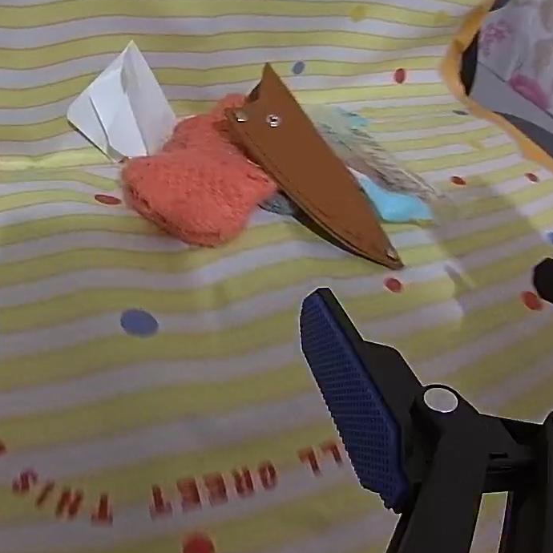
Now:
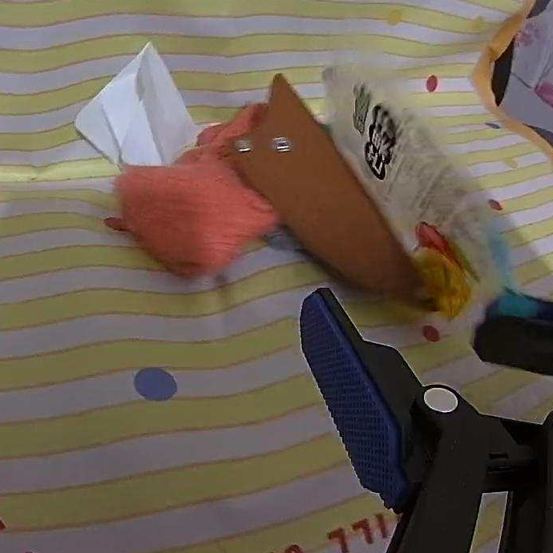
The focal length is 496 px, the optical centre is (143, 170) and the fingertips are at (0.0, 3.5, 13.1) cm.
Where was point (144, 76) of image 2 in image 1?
[128, 72]
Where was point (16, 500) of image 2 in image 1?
[17, 424]
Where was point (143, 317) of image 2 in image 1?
[133, 273]
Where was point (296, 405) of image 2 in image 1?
[270, 341]
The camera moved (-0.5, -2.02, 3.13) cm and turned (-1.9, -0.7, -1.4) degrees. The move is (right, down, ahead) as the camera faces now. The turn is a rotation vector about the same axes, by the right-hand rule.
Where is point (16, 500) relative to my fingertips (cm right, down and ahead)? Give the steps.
Same point in image 1: (17, 424)
Lens distortion: too large to triangulate
Depth: about 12.8 cm
Right of the camera: about -4.0 cm
Down from the camera: about 10.5 cm
From the fingertips = (right, down, depth) - fingertips = (-4.0, 10.5, 12.8) - (0.0, 3.5, 13.1) = (-4.0, 7.0, -0.3) cm
Between the fingers? no
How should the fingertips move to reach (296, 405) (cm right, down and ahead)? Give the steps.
Same point in image 1: (270, 341)
Lens distortion: too large to triangulate
Depth: about 15.6 cm
Right of the camera: about 5.4 cm
Down from the camera: about 8.4 cm
From the fingertips = (right, down, depth) - fingertips = (5.4, 8.4, 15.6) - (0.0, 3.5, 13.1) = (5.4, 4.9, 2.5) cm
Between the fingers? no
